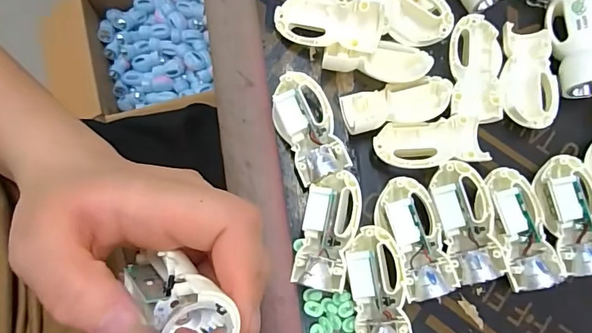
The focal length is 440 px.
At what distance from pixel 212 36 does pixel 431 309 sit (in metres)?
0.212

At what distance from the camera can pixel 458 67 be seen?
270mm

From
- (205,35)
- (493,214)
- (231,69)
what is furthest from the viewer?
(205,35)

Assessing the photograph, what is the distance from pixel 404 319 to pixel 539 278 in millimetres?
76

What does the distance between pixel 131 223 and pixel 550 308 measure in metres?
0.237

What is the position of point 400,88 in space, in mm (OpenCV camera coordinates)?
(64, -48, 271)

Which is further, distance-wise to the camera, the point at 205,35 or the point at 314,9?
the point at 205,35

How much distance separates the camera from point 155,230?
152mm

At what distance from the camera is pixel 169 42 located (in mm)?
948

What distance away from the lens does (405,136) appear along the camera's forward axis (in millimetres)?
271

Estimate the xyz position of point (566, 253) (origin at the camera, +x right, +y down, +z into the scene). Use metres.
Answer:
(0.151, 0.048, 0.244)

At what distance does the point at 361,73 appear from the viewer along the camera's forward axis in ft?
0.910

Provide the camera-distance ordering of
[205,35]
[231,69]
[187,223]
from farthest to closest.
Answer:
1. [205,35]
2. [231,69]
3. [187,223]

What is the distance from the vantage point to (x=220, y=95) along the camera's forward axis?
0.879 feet

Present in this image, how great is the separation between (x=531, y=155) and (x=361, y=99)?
111mm

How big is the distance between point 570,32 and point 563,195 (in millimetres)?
101

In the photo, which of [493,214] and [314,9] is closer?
[493,214]

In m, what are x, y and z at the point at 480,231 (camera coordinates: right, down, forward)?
(0.102, 0.036, 0.243)

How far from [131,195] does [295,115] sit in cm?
12.0

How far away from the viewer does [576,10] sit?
26.3cm

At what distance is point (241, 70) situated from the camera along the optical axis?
26.9 cm

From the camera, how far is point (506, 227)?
9.51 inches

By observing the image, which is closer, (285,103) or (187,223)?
(187,223)
